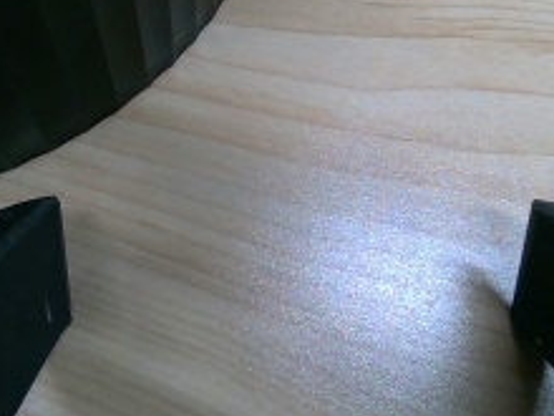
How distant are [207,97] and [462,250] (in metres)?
0.062

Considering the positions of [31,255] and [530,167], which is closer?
[31,255]

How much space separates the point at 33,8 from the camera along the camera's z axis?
0.082 metres

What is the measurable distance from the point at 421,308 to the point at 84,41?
7.8cm

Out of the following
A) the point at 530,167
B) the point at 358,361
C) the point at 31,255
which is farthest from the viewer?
the point at 530,167

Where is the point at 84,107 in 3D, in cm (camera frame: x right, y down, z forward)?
(-3.9, -2.0, 10.8)

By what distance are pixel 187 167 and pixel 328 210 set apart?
3.0 centimetres

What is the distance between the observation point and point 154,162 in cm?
11.3

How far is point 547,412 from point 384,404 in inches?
1.09

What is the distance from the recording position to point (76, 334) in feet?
0.318

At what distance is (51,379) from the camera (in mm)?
93

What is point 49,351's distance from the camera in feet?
0.292

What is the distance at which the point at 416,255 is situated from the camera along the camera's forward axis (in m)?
0.108

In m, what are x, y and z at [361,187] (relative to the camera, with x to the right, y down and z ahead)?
(0.017, -0.004, 0.114)

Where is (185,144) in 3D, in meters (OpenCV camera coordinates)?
(-0.020, -0.014, 0.116)

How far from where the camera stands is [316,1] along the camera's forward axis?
13.7cm

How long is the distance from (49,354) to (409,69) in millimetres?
97

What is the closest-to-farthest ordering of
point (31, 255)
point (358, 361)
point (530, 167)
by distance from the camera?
point (31, 255) → point (358, 361) → point (530, 167)

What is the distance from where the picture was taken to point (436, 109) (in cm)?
12.4

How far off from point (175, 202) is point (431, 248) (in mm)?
51

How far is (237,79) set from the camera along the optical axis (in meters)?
0.125

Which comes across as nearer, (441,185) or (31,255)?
(31,255)
